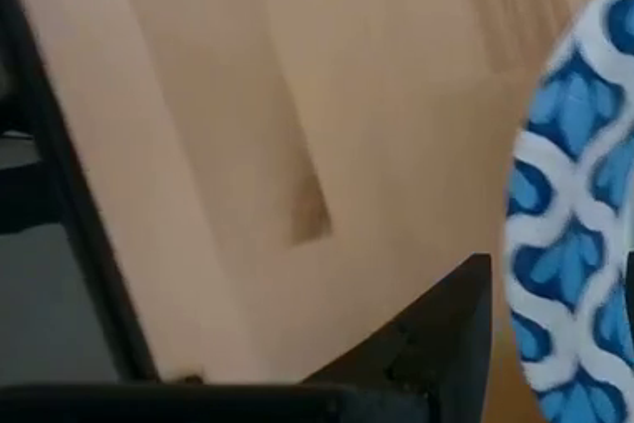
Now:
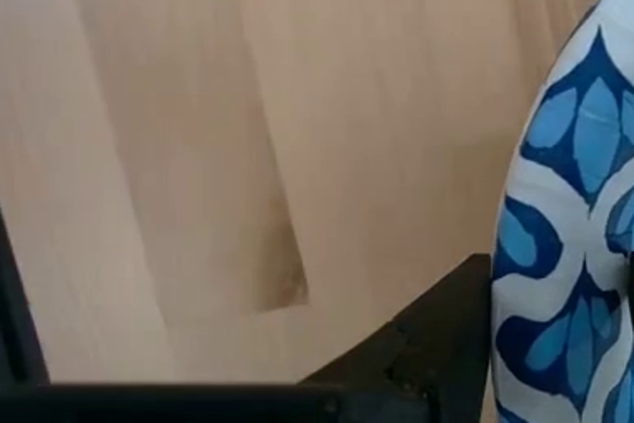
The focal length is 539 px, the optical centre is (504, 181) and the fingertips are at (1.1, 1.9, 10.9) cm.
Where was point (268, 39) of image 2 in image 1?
[286, 30]
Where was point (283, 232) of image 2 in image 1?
[310, 181]
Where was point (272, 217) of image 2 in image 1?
[299, 170]
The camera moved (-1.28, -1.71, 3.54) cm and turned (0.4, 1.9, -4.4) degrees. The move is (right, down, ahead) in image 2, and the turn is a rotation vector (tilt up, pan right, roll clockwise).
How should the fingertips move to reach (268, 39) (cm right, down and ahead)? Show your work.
In image 1: (286, 30)
Lens distortion: small
Corrected for the turn = (286, 30) rotated by (-0.4, -1.9, 4.4) degrees = (278, 15)
Parallax in y = 15 - 39 = -24 px
Pixels from centre = 15 - 181 = -166 px
Depth = (focal length × move down - pixels from centre × move ahead) / parallax = (539 × (-1.71) - (-166) × 3.54) / (-24) = (-921.69 - (-587.64)) / (-24) = -334.05 / (-24) = 13.9 cm
Right of the camera = (x - centre x) × depth / focal length = (268 - 504) × 13.9 / 539 = -6.1 cm
Down from the camera = (y - centre y) × depth / focal length = (39 - 181) × 13.9 / 539 = -3.7 cm
Offset = (right, down, depth) - fingertips = (-6.1, -3.7, 13.9) - (1.1, 1.9, 10.9) = (-7.2, -5.6, 3.0) cm
Between the fingers? no
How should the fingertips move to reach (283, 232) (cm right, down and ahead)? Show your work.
In image 1: (310, 181)
Lens distortion: small
Corrected for the turn = (310, 181) rotated by (-0.4, -1.9, 4.4) degrees = (290, 169)
Parallax in y = 169 - 232 = -63 px
Pixels from centre = 169 - 181 = -12 px
Depth = (focal length × move down - pixels from centre × move ahead) / parallax = (539 × (-1.71) - (-12) × 3.54) / (-63) = (-921.69 - (-42.48)) / (-63) = -879.21 / (-63) = 14.0 cm
Right of the camera = (x - centre x) × depth / focal length = (283 - 504) × 14.0 / 539 = -5.7 cm
Down from the camera = (y - centre y) × depth / focal length = (232 - 181) × 14.0 / 539 = 1.3 cm
Offset = (right, down, depth) - fingertips = (-5.7, 1.3, 14.0) - (1.1, 1.9, 10.9) = (-6.8, -0.6, 3.1) cm
Between the fingers? no
